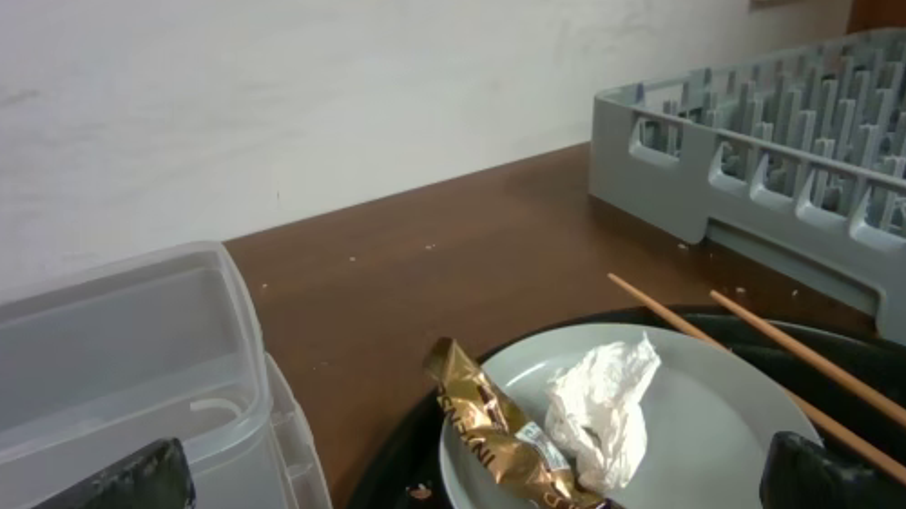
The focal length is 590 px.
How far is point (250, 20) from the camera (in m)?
0.539
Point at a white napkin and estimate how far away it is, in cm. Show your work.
Location: (598, 388)
Edges: (549, 402), (642, 418)
Span in pixels = √((642 - 549)² + (418 - 402)²) = 94 px
Actual span ≈ 4.6 cm
Distance = focal length × actual span / span in pixels = 590 × 4.6 / 94 = 28.9 cm
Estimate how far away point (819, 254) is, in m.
0.405
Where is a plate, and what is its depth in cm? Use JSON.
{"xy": [716, 406], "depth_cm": 33.7}
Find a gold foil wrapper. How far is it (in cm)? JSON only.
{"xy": [513, 450], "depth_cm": 28.4}
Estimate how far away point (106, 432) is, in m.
0.357
